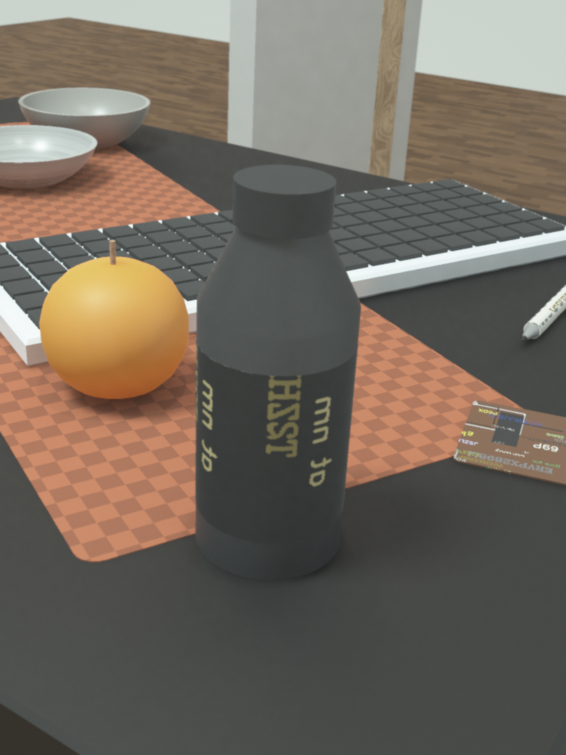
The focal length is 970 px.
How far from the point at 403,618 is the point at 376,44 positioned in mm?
1697

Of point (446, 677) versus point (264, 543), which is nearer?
point (446, 677)

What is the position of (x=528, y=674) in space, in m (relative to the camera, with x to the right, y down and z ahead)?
(0.073, 0.088, 0.286)

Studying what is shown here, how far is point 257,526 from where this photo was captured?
12.14 inches

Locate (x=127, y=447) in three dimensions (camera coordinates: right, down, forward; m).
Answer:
(-0.062, 0.028, 0.386)

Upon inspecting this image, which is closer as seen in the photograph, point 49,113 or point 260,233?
point 260,233

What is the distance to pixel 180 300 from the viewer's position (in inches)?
16.14

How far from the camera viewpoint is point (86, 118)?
73.9cm

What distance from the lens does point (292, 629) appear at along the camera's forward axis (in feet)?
0.980

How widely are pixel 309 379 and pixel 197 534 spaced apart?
0.261 ft

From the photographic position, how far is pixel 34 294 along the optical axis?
0.474m

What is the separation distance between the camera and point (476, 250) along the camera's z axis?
56.9cm

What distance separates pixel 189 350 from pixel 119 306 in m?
0.083

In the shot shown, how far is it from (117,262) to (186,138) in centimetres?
45.1

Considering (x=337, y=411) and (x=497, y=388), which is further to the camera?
(x=497, y=388)

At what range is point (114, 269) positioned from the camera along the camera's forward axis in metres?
0.398

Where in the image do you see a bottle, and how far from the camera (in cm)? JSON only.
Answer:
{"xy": [275, 380], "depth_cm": 28.3}

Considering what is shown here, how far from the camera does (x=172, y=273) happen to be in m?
0.506
